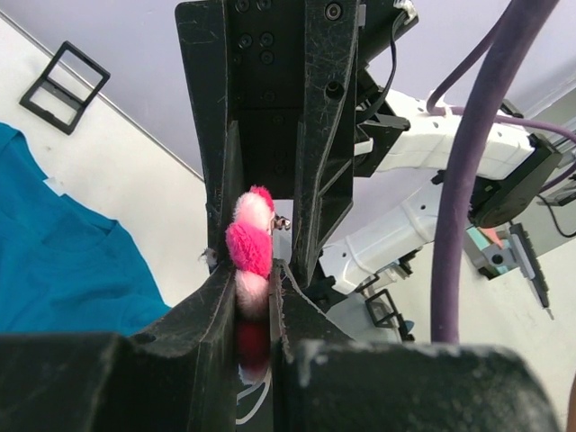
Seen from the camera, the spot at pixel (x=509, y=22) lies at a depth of 8.6 cm.
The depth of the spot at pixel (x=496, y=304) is 239.7 cm.
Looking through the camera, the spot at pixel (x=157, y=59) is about 66.0 cm away.
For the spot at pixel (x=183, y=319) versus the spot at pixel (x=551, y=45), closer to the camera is the spot at pixel (x=183, y=319).
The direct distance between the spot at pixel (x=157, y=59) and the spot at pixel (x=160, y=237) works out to 32.2 cm.
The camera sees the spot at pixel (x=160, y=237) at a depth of 54.7 cm.
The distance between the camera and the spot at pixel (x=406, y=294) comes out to 236.0 cm.
